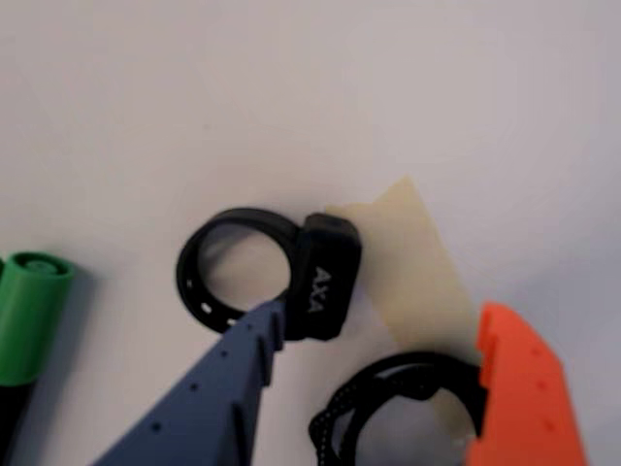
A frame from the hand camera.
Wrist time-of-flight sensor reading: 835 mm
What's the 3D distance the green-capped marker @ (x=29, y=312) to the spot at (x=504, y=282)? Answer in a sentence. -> Taking depth into account, the green-capped marker @ (x=29, y=312) and the spot at (x=504, y=282) are 10.1 cm apart.
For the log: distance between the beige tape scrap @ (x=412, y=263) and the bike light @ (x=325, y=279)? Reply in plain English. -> Straight-line distance, the beige tape scrap @ (x=412, y=263) to the bike light @ (x=325, y=279): 2.5 cm.
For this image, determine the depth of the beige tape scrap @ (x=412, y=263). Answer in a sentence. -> The image puts the beige tape scrap @ (x=412, y=263) at a depth of 18.3 cm.
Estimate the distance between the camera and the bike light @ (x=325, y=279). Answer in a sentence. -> Relative to the camera, the bike light @ (x=325, y=279) sits at a depth of 16.7 cm.
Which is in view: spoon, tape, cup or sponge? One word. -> Tape
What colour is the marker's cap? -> Green
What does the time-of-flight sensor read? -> 835 mm
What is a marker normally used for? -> It is used for writing or drawing.
